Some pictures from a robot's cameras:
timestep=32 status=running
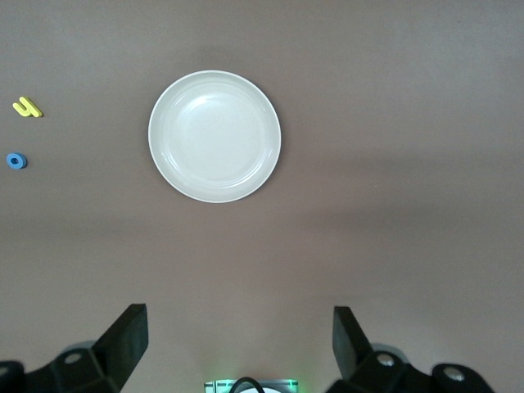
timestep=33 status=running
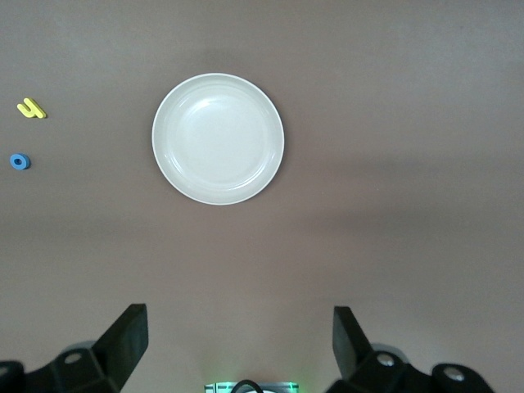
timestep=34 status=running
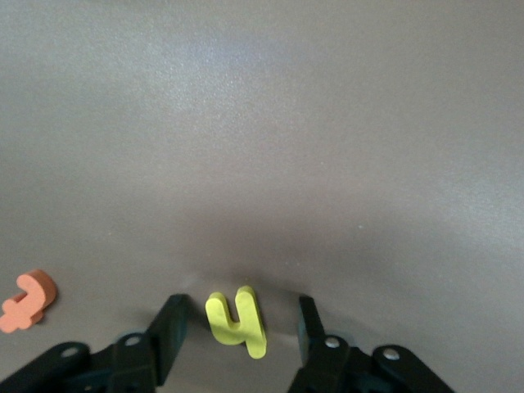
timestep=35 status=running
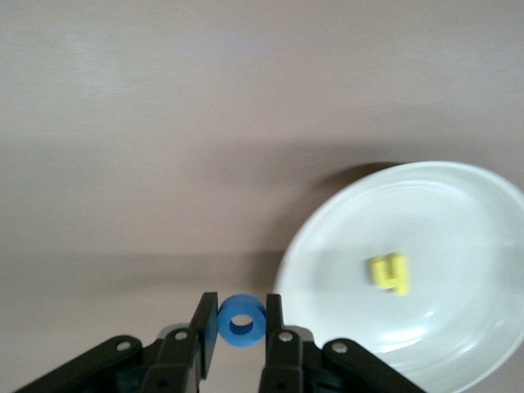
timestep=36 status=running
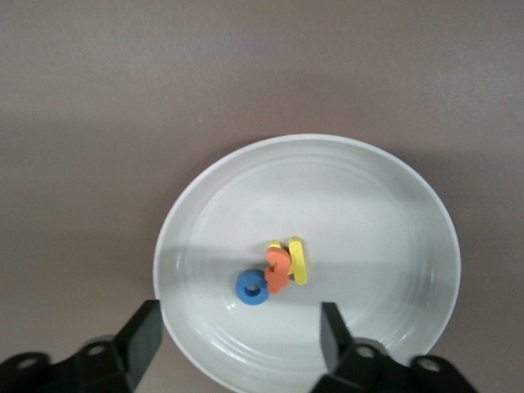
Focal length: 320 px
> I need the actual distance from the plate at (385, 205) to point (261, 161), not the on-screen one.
0.087 m
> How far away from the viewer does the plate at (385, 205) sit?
0.208 m
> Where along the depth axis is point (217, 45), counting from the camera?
0.194 m
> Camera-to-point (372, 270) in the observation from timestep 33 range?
0.584 m
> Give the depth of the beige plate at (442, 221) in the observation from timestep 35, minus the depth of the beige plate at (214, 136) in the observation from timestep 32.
-0.261 m
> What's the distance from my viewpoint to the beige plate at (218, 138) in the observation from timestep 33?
0.496 m
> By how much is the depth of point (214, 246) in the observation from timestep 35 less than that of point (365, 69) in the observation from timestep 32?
0.240 m
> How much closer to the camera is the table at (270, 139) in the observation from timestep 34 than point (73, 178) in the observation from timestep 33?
0.370 m
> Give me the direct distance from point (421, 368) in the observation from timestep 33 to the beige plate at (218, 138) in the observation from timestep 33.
0.631 m
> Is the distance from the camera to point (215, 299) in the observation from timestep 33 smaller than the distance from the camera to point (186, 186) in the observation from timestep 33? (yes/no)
no
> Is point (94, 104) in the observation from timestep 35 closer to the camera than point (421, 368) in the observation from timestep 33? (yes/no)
yes
